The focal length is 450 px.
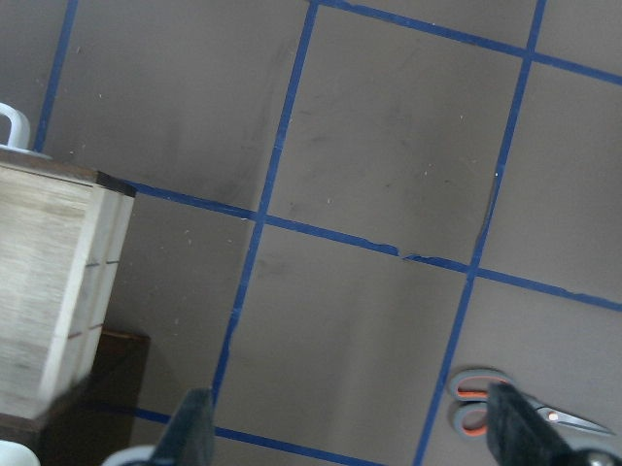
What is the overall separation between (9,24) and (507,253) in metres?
0.58

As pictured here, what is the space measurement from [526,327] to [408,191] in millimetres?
200

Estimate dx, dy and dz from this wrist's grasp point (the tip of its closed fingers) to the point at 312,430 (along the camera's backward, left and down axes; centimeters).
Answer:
(-33.7, 1.2, 15.9)

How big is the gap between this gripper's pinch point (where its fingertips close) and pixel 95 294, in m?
0.26

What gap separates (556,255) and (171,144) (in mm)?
434

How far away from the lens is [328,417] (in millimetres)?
498

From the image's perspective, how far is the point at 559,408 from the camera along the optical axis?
0.51 meters

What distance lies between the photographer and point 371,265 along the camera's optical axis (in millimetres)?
490

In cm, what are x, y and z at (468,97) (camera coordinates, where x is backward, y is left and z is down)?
(-48.3, -16.7, -14.7)

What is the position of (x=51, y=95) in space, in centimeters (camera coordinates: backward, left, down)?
(-47.0, 27.3, -14.5)

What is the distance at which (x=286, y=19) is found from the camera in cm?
47.3

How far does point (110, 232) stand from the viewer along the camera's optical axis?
13.57 inches

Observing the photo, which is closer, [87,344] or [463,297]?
[87,344]

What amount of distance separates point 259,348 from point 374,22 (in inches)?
14.52

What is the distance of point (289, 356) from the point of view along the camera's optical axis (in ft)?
1.62

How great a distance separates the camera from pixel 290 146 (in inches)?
18.92

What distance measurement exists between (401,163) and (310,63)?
5.65 inches

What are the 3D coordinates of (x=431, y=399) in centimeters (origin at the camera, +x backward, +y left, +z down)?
(-50.0, -13.2, 18.3)

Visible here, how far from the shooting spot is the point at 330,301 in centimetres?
49.1

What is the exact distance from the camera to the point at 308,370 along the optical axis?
49.4 cm

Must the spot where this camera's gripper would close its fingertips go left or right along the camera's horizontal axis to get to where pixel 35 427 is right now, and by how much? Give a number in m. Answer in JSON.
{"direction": "left", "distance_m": 0.187}

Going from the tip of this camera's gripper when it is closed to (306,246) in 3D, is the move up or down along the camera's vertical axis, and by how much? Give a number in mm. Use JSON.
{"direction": "up", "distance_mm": 45}

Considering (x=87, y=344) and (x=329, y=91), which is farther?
(x=329, y=91)

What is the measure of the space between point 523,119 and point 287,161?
25.9 cm
